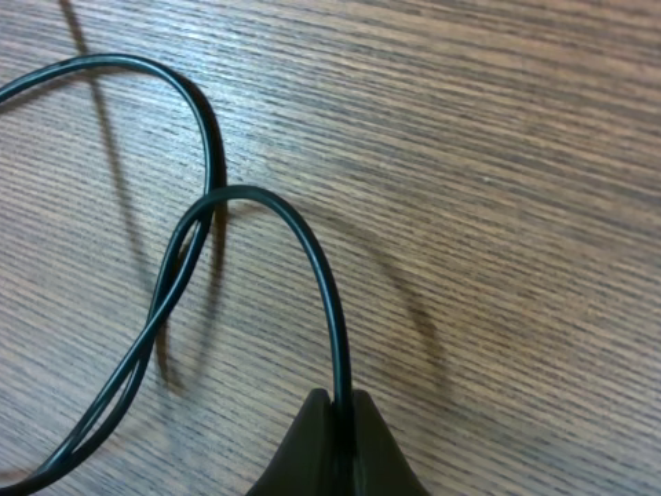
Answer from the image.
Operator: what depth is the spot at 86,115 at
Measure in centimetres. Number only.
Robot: 13.3
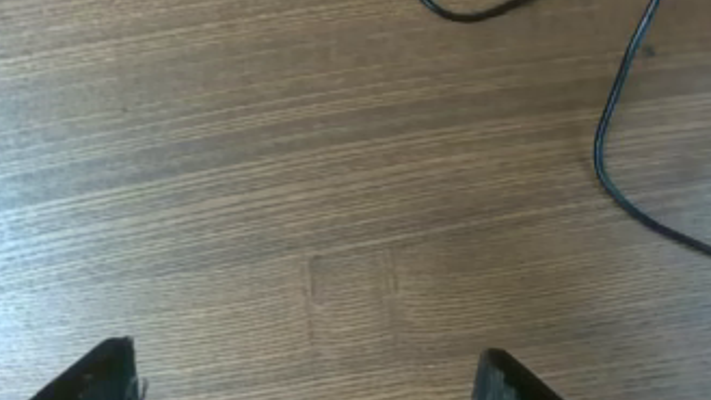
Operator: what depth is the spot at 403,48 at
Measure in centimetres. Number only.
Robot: 31.9
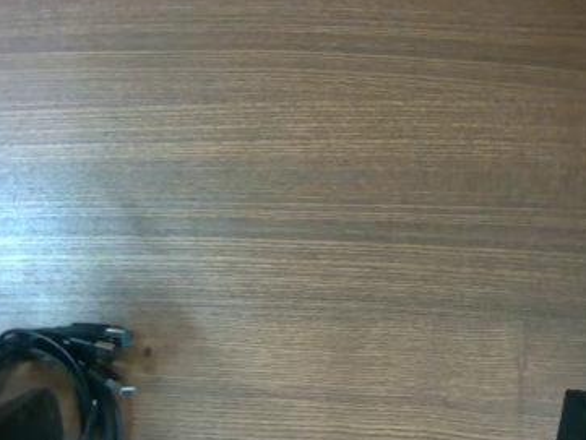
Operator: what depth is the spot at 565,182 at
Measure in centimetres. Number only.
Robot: 32.8
